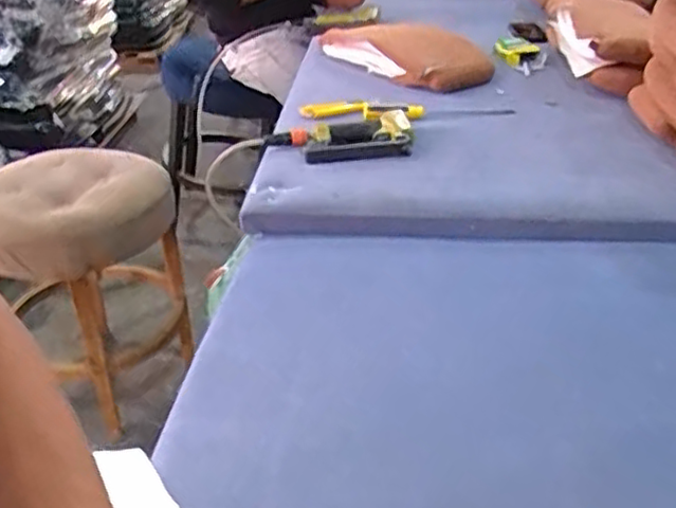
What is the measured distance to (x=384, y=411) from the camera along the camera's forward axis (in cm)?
77.5

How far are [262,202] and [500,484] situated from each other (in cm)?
61.4

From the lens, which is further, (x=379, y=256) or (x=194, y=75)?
(x=194, y=75)

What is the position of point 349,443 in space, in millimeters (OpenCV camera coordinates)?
(12, 194, 724)

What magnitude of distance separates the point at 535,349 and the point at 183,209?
1.955m

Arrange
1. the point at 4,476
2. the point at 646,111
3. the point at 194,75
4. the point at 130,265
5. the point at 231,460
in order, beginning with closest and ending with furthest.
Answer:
the point at 4,476, the point at 231,460, the point at 646,111, the point at 130,265, the point at 194,75

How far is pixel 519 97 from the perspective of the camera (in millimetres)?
1489

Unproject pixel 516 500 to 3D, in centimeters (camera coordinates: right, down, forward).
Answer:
(16.6, 22.8, 65.6)

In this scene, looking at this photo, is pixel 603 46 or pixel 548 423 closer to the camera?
pixel 548 423

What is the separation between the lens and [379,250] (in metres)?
1.043

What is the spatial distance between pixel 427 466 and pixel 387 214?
471 millimetres

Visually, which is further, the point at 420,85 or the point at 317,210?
the point at 420,85

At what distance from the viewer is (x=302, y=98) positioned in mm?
1682

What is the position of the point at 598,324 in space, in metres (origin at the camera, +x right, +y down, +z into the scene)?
(0.318, 0.086, 0.860)

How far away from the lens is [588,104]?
1418 millimetres

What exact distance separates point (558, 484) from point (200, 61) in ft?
6.298

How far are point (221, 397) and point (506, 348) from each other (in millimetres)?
341

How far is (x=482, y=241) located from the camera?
1.027 m

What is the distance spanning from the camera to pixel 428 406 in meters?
0.784

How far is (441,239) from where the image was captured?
1.034 m

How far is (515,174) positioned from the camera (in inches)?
46.08

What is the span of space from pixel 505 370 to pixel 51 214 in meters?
1.141

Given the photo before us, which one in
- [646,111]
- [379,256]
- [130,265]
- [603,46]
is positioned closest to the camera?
[379,256]
